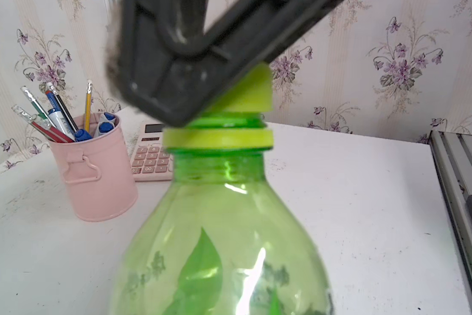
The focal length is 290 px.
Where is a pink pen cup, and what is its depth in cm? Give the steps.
Location: (92, 163)
Edge pixels: (86, 140), (107, 219)
Size in pixels = √((107 - 86)² + (219 - 140)²) = 82 px
Actual size ≈ 10.9 cm
Depth = focal length × actual size / size in pixels = 290 × 10.9 / 82 = 38.5 cm
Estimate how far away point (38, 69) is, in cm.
58.8
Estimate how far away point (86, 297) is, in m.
0.302
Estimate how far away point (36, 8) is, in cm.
56.7
